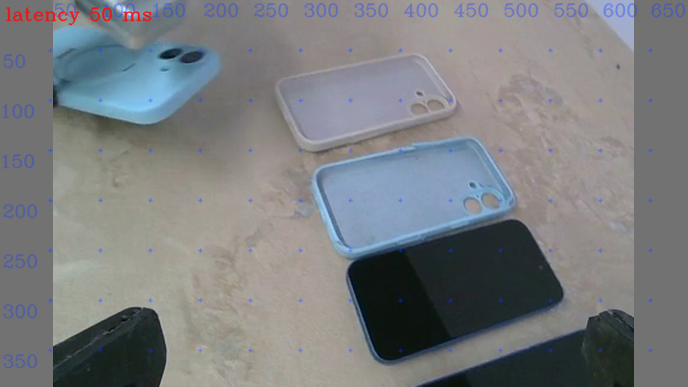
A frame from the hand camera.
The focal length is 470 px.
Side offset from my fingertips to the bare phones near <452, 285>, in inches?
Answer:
Right 2.1 inches
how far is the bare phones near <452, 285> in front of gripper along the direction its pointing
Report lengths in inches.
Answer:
7.2 inches
